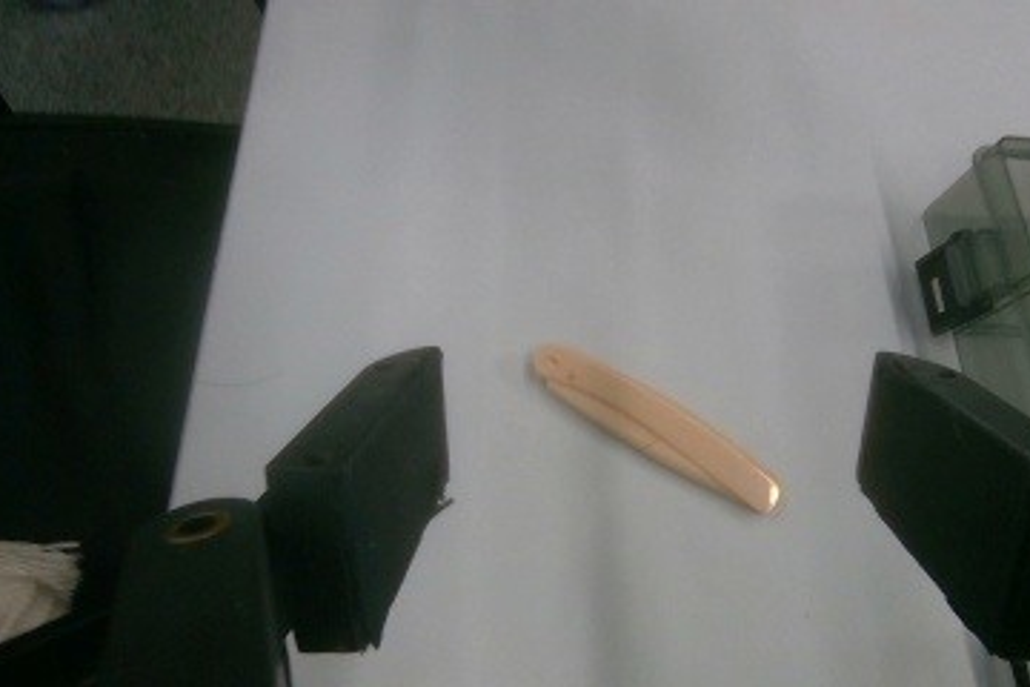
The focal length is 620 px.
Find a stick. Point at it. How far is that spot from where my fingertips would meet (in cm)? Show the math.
Where the fingertips would meet: pixel (645, 380), depth ~ 11.2 cm
Stick: pixel (653, 427), depth ~ 17.5 cm
Ahead = object depth - fingertip depth = 17.5 - 11.2 = 6.3 cm
Right of the fingertips ~ 0.7 cm
Down from the fingertips ~ 1.7 cm
Straight-line distance = sqrt(ahead**2 + right**2 + down**2) = sqrt(6.3**2 + 0.7**2 + 1.7**2) = 6.6 cm
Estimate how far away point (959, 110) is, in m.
0.248
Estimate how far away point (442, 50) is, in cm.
21.5
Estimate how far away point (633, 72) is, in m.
0.226
